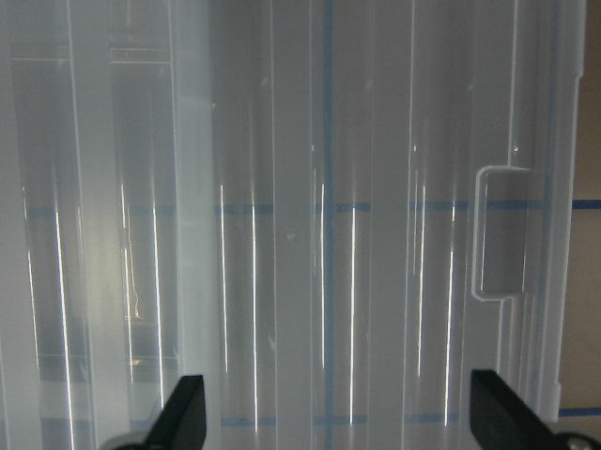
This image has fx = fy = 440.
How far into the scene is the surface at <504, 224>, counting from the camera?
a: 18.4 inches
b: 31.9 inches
a
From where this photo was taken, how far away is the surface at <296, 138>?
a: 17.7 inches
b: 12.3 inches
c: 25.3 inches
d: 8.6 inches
a
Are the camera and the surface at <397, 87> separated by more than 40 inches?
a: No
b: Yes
a
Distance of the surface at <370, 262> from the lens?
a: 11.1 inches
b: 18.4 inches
b
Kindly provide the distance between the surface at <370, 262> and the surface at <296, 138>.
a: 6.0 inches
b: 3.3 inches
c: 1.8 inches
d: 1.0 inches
a
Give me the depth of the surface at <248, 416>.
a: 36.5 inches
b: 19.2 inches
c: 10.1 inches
b
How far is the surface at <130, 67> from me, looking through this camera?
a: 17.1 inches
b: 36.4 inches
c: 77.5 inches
a
